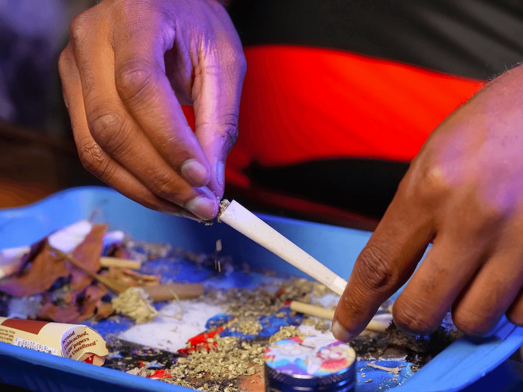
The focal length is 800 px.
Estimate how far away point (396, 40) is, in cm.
48.7
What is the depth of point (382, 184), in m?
0.522
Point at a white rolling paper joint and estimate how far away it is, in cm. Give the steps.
Location: (277, 243)
Endpoints: (220, 205), (344, 288)
Apparent size = √((344 − 220)² + (288 − 205)²) = 149 px
Actual size ≈ 7.0 cm
Distance from the camera = focal length × actual size / apparent size = 800 × 7.0 / 149 = 37.6 cm
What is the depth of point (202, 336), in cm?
40.7
